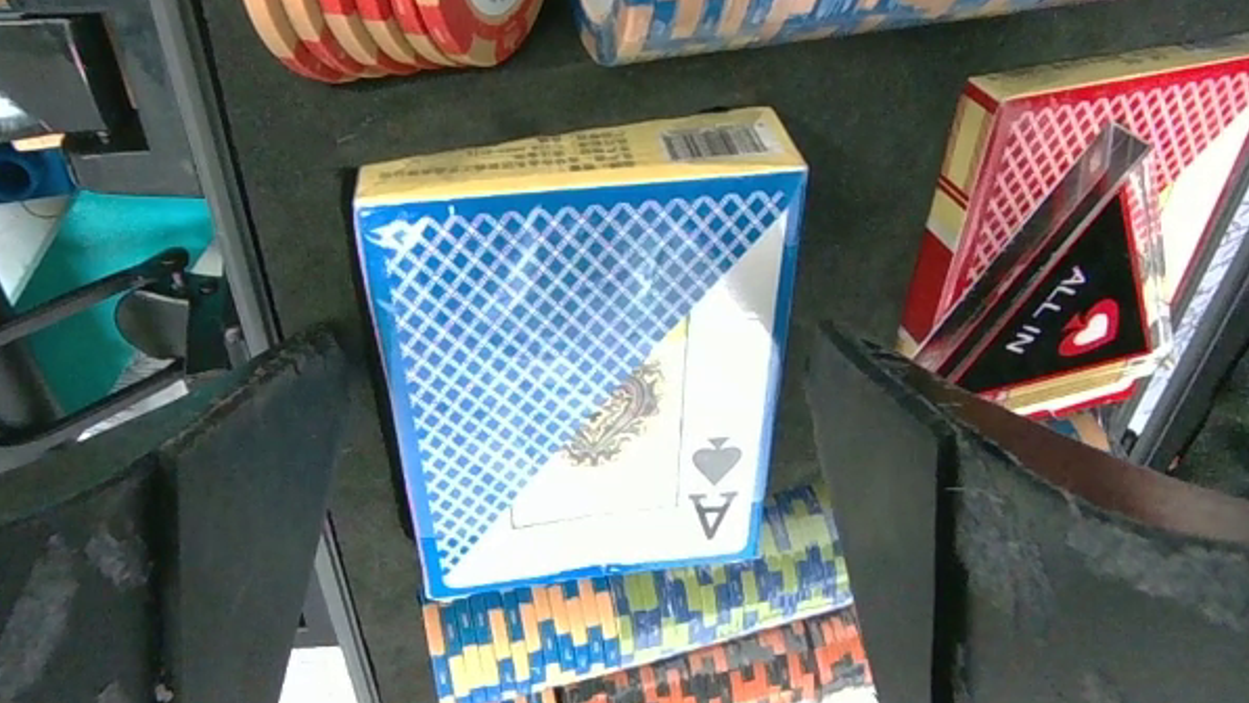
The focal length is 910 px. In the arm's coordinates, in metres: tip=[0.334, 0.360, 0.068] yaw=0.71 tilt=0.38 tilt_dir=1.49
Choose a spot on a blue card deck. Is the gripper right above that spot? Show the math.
Blue card deck: at (584, 321)
Going straight down, the gripper lands at: (575, 336)
Offset right in the image ≈ 0.000 m
Offset up in the image ≈ 0.006 m
Image right, in the arm's axes = (cos(yaw), sin(yaw)) = (cos(0.71), sin(0.71)) = (0.758, 0.652)
Image up, in the arm's axes = (-sin(yaw), cos(yaw)) = (-0.652, 0.758)
Move = offset right × image right + offset up × image up = 0.000 × (0.758, 0.652) + 0.006 × (-0.652, 0.758) = (-0.004, 0.005) m
Target = tip + move = (0.334, 0.360) + (-0.004, 0.005) = (0.330, 0.365) m
Distance to move = √((-0.004)² + 0.005²) = 0.006 m
Lined up (within 0.02 m)? 0.006 < 0.02, so yes
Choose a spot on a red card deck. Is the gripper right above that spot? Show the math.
Red card deck: at (1057, 153)
Going straight down, the gripper lands at: (575, 336)
Offset right in the image ≈ 0.090 m
Offset up in the image ≈ 0.017 m
Image right, in the arm's axes = (cos(yaw), sin(yaw)) = (cos(0.71), sin(0.71)) = (0.758, 0.652)
Image up, in the arm's axes = (-sin(yaw), cos(yaw)) = (-0.652, 0.758)
Move = offset right × image right + offset up × image up = 0.090 × (0.758, 0.652) + 0.017 × (-0.652, 0.758) = (0.057, 0.072) m
Target = tip + move = (0.334, 0.360) + (0.057, 0.072) = (0.391, 0.432) m
Distance to move = √(0.057² + 0.072²) = 0.092 m
Lined up (within 0.02 m)? 0.092 ≥ 0.02, so no
